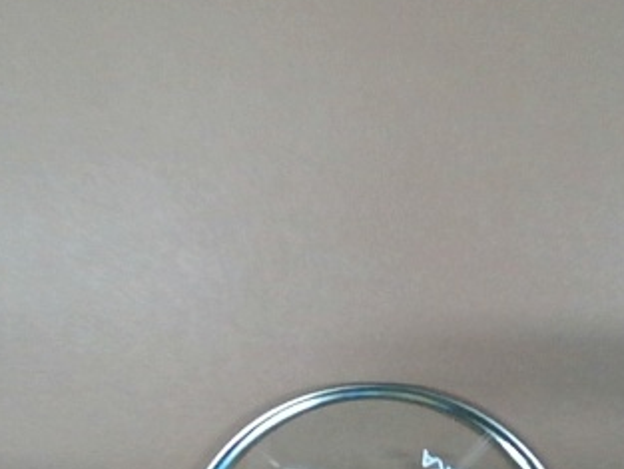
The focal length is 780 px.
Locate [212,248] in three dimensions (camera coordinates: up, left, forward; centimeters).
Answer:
(-0.7, 4.3, 34.0)

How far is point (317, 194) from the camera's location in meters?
0.340

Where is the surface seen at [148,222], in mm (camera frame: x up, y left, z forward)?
(5, 71, 343)

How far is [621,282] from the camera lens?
1.074 ft

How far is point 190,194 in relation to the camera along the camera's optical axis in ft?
1.126

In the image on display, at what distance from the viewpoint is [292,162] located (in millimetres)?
342

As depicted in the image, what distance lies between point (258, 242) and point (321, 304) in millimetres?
39

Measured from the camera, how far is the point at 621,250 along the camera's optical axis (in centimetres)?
32.9

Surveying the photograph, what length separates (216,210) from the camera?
13.46 inches

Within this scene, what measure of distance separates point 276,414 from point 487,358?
0.310 feet

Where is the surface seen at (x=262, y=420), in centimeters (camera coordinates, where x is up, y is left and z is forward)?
(-8.0, 2.2, 32.8)

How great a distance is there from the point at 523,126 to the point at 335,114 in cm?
8.1

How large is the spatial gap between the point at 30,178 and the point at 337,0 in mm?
155

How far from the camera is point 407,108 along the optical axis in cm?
34.1

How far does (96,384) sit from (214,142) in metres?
0.118

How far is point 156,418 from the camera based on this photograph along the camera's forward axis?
33.4cm

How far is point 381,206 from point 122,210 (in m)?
0.113

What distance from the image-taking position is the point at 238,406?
0.332m
